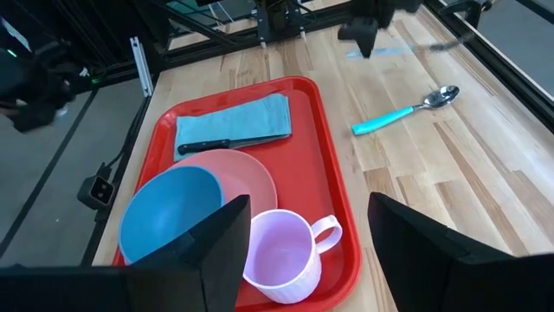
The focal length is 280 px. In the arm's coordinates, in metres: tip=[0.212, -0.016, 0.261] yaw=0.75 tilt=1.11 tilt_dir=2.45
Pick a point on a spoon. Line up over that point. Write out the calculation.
Spoon: pixel (405, 113)
Where the gripper would land: below the picture
Offset right in the picture ≈ 0.139 m
Offset up in the picture ≈ 0.317 m
Picture right, in the arm's axes = (cos(yaw), sin(yaw)) = (cos(0.75), sin(0.75)) = (0.732, 0.682)
Picture up, in the arm's axes = (-sin(yaw), cos(yaw)) = (-0.682, 0.732)
Move = offset right * picture right + offset up * picture up = 0.139 * (0.732, 0.682) + 0.317 * (-0.682, 0.732) = (-0.114, 0.327) m
Target = tip + move = (0.212, -0.016) + (-0.114, 0.327) = (0.098, 0.311) m
Length of the move = sqrt((-0.114)^2 + 0.327^2) = 0.346 m
Already lined up (within 0.02 m)? 0.346 >= 0.02, so no
